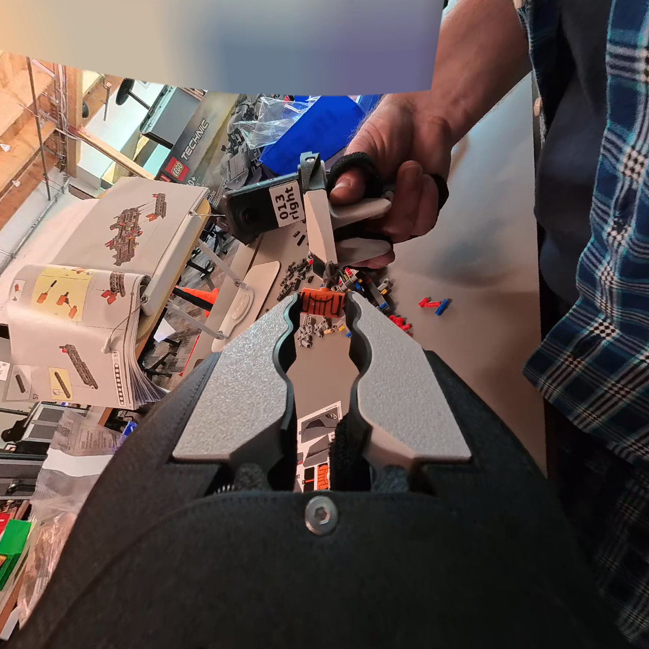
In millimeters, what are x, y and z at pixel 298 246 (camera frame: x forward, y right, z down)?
(537, -52, -153)

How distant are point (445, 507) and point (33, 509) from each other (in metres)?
0.349

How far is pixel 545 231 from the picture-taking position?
20.9 cm

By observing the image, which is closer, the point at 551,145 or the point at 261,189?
the point at 551,145

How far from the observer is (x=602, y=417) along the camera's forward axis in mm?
141

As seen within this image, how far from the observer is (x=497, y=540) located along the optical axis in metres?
0.046

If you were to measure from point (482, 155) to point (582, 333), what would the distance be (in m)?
0.248

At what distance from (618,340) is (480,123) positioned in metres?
0.320

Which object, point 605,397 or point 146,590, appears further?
point 605,397

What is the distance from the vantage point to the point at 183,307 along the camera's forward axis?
15.742ft

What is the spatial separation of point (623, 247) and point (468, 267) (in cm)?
17.5

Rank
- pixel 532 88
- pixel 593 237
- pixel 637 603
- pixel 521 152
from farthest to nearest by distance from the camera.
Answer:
pixel 532 88 > pixel 521 152 > pixel 637 603 > pixel 593 237

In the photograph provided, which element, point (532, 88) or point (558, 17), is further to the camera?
point (532, 88)

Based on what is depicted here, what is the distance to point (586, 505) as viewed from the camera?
18.3 cm

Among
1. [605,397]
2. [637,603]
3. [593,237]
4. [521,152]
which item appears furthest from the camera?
[521,152]

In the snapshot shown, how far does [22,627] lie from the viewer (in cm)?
4.1

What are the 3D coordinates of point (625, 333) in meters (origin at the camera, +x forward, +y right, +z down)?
(0.110, 0.120, 0.003)

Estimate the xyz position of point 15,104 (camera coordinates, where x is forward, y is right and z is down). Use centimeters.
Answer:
(417.7, -475.0, -338.0)

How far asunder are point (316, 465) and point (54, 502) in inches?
9.11

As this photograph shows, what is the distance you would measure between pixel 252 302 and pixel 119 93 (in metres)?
4.533

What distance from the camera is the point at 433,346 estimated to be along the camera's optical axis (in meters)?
0.240

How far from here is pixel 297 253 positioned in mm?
527

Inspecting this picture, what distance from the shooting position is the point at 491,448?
64 millimetres
